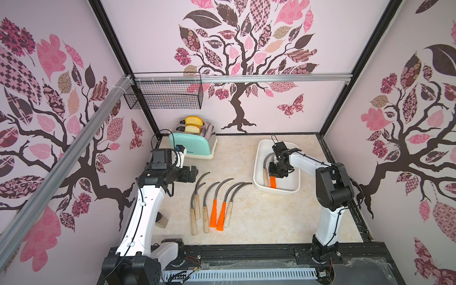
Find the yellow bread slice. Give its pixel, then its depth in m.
(200, 122), 1.034 m
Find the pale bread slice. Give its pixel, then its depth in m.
(192, 128), 0.997 m
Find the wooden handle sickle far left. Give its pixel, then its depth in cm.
(194, 225), 83.1 cm
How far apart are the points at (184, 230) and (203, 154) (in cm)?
44.3
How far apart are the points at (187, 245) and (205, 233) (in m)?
0.094
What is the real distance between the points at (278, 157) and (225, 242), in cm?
46.4
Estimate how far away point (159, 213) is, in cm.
78.5
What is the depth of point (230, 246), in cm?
78.5
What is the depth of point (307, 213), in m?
0.882
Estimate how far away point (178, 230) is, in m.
0.832
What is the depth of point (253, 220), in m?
0.860
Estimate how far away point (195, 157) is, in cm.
110.3
